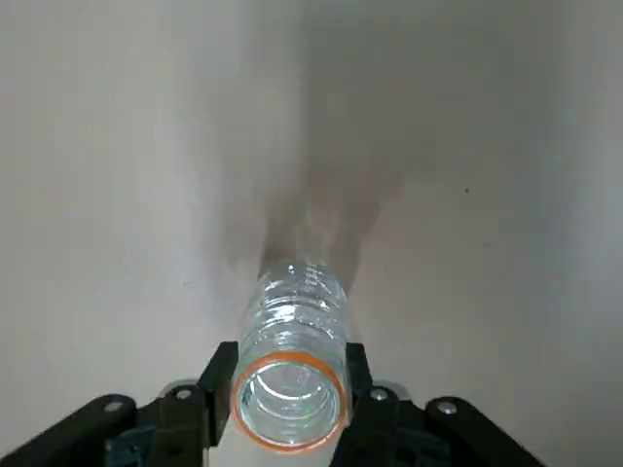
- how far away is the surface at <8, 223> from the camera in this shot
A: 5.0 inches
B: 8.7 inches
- B
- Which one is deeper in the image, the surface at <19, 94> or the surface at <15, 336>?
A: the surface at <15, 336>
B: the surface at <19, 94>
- A
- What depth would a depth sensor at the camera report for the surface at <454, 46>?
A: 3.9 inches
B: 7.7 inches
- B
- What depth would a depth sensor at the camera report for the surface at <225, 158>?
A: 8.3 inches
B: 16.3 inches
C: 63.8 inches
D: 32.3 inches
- A
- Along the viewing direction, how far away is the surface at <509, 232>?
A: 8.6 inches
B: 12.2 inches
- A
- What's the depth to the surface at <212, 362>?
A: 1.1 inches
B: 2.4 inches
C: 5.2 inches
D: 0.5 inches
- C
